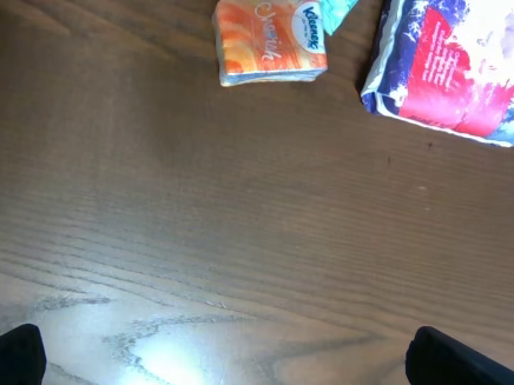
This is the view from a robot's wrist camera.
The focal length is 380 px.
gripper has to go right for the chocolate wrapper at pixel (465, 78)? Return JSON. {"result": true}
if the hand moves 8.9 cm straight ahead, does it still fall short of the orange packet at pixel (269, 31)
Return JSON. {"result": true}
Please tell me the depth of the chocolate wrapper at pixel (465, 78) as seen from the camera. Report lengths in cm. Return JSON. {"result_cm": 25.0}
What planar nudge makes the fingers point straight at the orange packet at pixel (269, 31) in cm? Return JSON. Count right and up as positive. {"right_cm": 3.1, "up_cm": 6.9}
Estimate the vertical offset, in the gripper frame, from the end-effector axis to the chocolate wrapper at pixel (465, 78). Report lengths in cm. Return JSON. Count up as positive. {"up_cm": 4.2}
